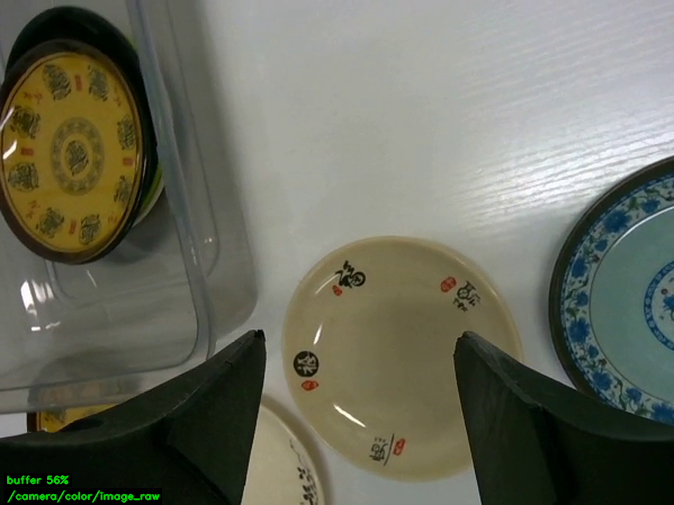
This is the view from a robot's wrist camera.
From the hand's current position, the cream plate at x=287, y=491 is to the left.
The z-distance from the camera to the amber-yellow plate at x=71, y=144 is 315 millimeters.
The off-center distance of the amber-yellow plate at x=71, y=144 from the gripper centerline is 209 millimeters left.
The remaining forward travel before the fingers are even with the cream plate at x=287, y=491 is 11 millimeters.
